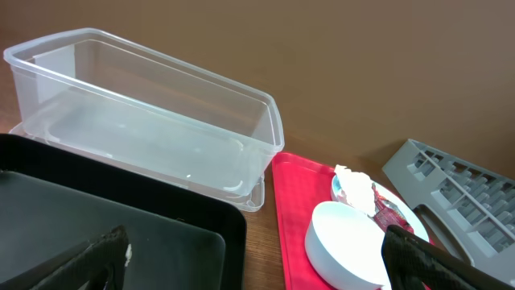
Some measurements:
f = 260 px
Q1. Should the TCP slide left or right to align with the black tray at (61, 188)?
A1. left

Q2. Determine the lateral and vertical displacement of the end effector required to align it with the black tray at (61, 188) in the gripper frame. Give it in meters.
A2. left 0.20 metres / down 0.09 metres

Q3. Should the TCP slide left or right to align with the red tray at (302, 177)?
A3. right

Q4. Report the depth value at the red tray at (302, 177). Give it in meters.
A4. 0.48 metres

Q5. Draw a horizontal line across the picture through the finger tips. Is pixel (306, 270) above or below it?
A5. below

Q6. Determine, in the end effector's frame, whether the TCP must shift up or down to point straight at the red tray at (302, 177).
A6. down

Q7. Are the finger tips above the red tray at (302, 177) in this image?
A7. no

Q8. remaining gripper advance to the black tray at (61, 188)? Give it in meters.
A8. 0.15 metres

